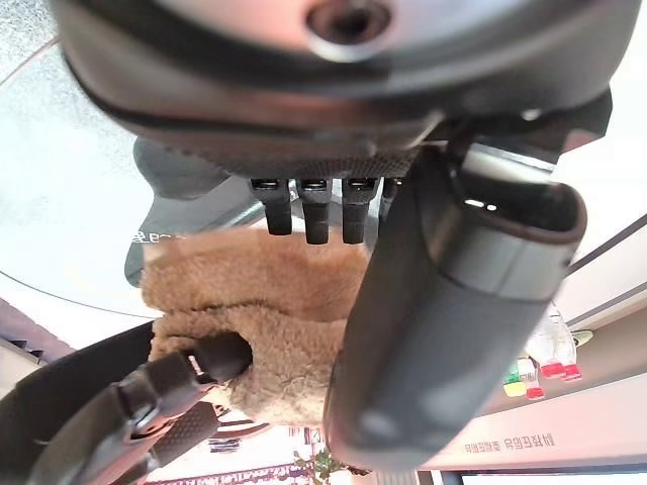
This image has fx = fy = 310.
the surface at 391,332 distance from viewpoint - 70mm
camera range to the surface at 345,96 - 48mm
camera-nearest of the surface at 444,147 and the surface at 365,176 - the surface at 444,147
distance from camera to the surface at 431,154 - 66mm
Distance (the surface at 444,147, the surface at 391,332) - 42mm
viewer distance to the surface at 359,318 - 83mm
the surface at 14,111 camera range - 601mm
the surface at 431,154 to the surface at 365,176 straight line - 27mm
